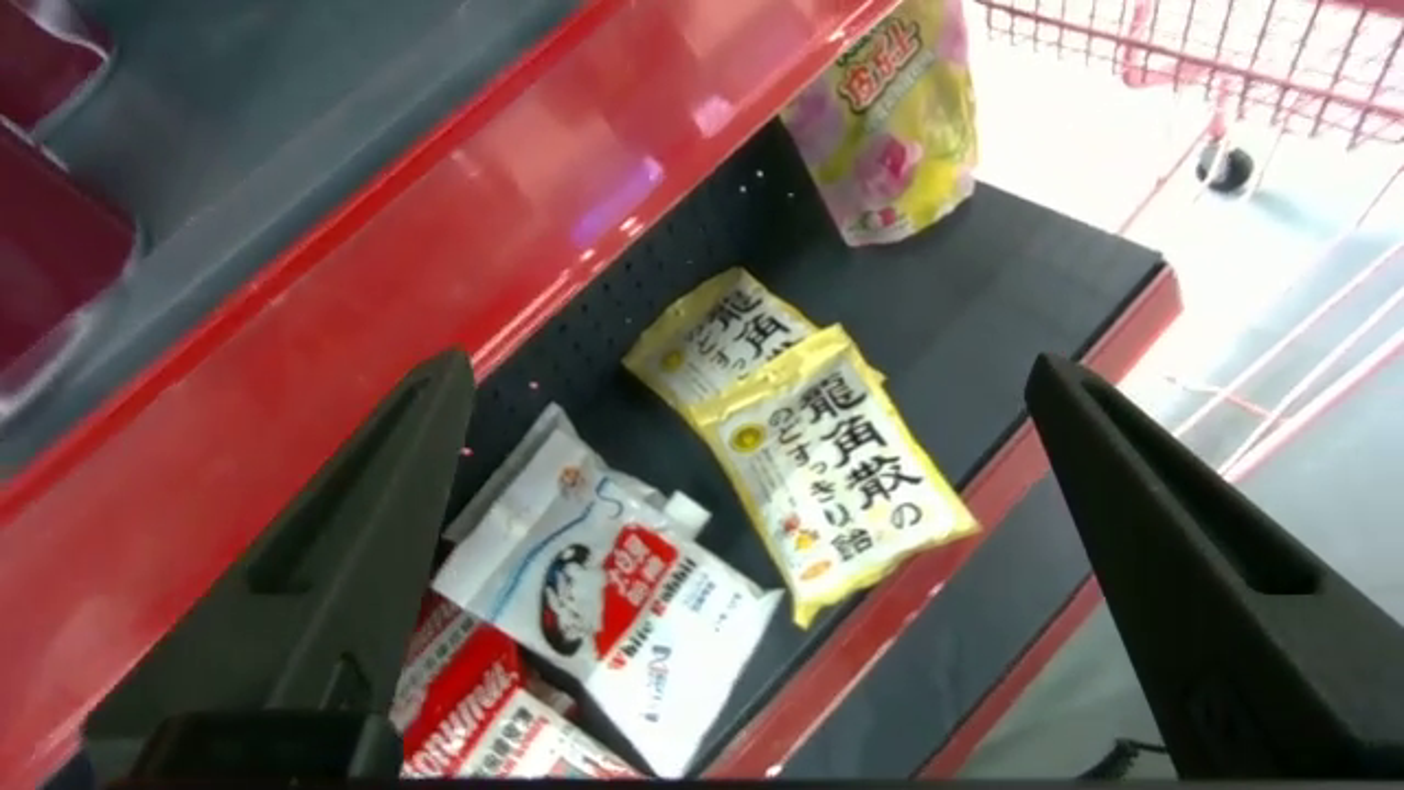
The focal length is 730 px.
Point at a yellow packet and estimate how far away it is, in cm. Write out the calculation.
Pixel: (850, 501)
Edges: (748, 515), (905, 426)
Size in the image = sqrt((905 - 748)**2 + (515 - 426)**2) = 180 px
Physical size ~ 12.6 cm
Distance = focal length * physical size / size in the image = 730 * 12.6 / 180 = 51.1 cm
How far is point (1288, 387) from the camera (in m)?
0.942
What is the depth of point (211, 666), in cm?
7.0
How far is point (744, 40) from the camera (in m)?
0.153
